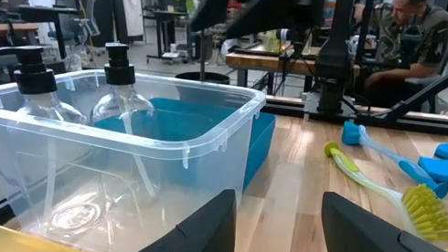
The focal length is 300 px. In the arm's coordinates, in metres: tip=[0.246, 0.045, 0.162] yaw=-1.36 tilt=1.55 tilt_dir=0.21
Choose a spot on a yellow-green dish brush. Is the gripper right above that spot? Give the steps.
Yellow-green dish brush: pixel (427, 220)
Going straight down, the gripper lands: below the picture
Offset right in the picture ≈ 0.190 m
Offset up in the picture ≈ 0.195 m
Picture right, in the arm's axes = (cos(yaw), sin(yaw)) = (cos(-1.36), sin(-1.36)) = (0.209, -0.978)
Picture up, in the arm's axes = (-sin(yaw), cos(yaw)) = (0.978, 0.209)
Move = offset right * picture right + offset up * picture up = 0.190 * (0.209, -0.978) + 0.195 * (0.978, 0.209) = (0.230, -0.145) m
Target = tip + move = (0.246, 0.045) + (0.230, -0.145) = (0.476, -0.100) m
Length of the move = sqrt(0.230^2 + (-0.145)^2) = 0.272 m
Lined up (within 0.02 m)? 0.272 >= 0.02, so no
